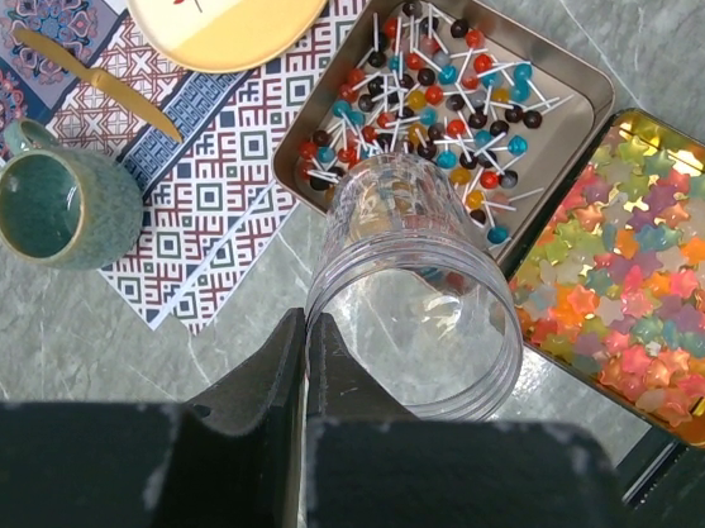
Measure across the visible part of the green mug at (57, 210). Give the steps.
Real span ≈ 10.2 cm
Opposite edges: (33, 261), (87, 151)
Apparent span = √((87 − 33)² + (261 − 151)²) = 123 px
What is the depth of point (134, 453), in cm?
3.2
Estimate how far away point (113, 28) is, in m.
0.466
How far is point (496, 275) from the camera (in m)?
0.149
